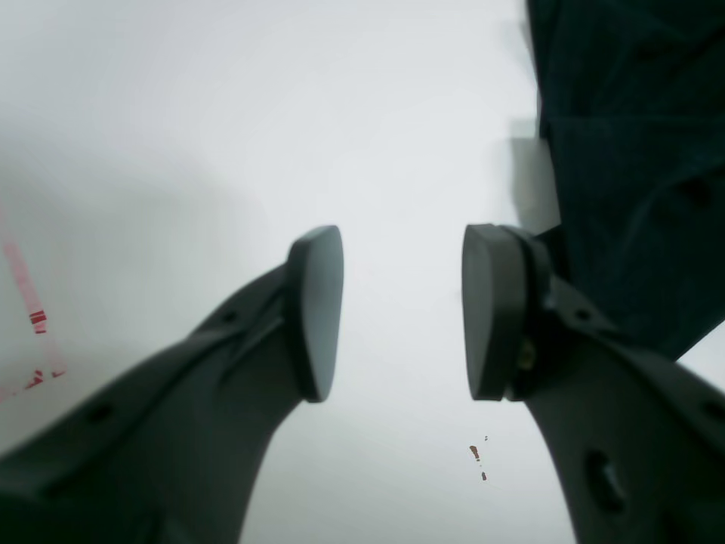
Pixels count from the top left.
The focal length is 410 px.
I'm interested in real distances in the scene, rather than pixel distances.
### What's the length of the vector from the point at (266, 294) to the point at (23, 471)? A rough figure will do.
They're about 5 cm apart.

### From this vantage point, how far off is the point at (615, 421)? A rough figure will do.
I'd estimate 7 cm.

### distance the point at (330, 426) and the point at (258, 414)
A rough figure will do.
19 cm

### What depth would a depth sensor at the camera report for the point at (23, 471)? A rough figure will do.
Its depth is about 5 cm.

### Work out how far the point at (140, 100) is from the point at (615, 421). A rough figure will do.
Roughly 34 cm in a straight line.

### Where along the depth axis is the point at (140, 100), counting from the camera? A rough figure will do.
Estimated at 31 cm.

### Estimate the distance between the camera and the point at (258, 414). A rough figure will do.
Depth: 9 cm.

